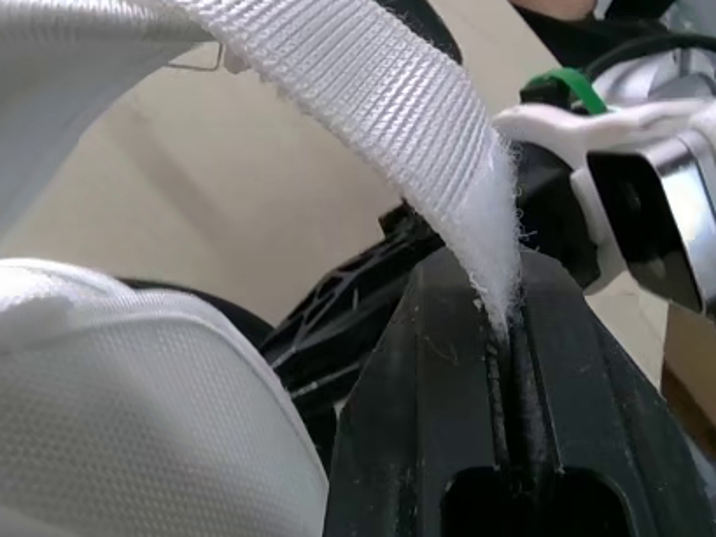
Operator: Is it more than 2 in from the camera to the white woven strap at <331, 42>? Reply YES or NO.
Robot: YES
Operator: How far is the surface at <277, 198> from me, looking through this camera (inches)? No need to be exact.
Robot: About 10 in.
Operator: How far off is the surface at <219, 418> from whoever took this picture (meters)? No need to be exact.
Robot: I'd say 0.12 m.
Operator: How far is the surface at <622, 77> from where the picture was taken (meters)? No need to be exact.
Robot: Roughly 0.23 m from the viewpoint.
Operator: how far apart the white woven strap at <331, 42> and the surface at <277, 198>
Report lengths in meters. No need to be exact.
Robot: Just about 0.19 m.
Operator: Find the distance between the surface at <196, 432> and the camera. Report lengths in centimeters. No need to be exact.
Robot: 12 cm or so.
